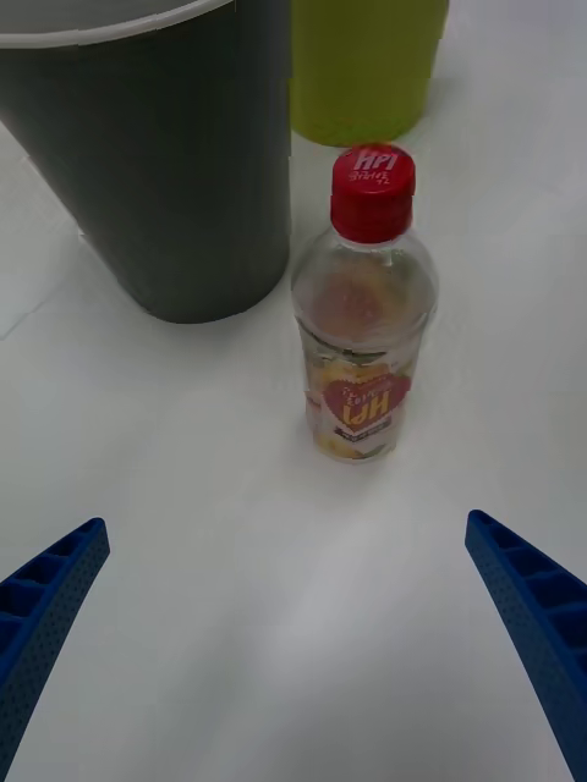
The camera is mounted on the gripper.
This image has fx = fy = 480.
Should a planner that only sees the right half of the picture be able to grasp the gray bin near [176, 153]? no
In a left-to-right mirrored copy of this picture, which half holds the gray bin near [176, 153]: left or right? right
